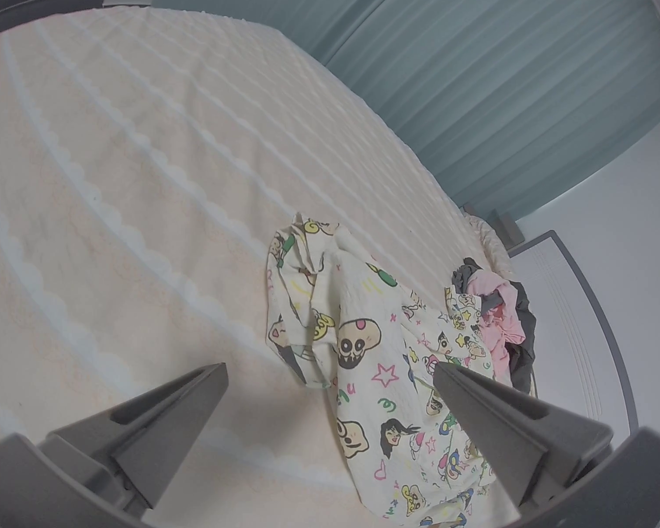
Determine whether pixel (472,224) or pixel (133,232) is closer to the camera.
Answer:
Pixel (133,232)
Estimate the distance between the camera and pixel (334,84). (Unit: cm) Roughly is fine.
Answer:
About 77 cm
Checking: how far is pixel (200,78) from my camera right now, in cm? Roughly is fine.
Answer:
About 27 cm
Estimate the distance that separates pixel (133,232) and pixel (200,78). (Unit: cm) Roughly is fine.
Answer:
About 31 cm
Looking at this photo, what's the depth of pixel (316,358), in cm? Roughly is fine.
Answer:
About 18 cm
How far does pixel (203,267) lie from the point of view of this shot, in cm? Roughly is fine.
Answer:
About 17 cm
What's the range from the camera to pixel (124,234), in cm? Roughly is fine.
Answer:
About 13 cm
